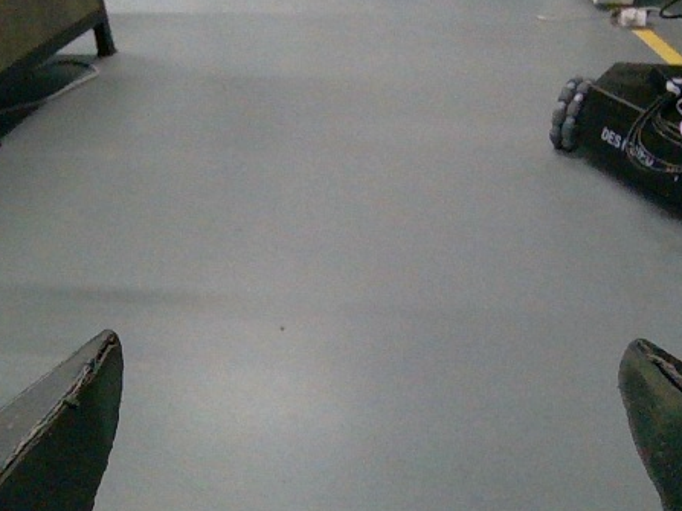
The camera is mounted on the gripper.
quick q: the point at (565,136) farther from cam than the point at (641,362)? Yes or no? Yes
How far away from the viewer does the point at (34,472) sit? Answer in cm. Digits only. 7.3
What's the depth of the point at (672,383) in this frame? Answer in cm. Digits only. 8.9
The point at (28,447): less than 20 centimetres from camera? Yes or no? Yes
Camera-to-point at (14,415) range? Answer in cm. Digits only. 7.4
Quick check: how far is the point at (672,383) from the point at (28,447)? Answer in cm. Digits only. 8.6
